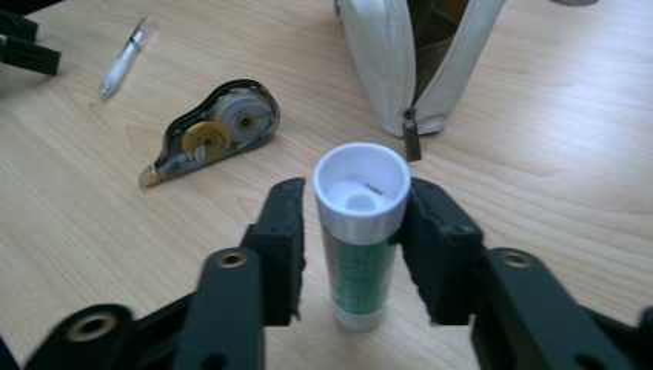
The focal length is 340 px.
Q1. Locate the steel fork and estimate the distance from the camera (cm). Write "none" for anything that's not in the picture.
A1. none

Q2. In this picture, how far from the camera is the green glue stick? Write "none" for anything that's not in the picture.
A2. 9.2 cm

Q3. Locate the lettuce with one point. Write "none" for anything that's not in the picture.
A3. none

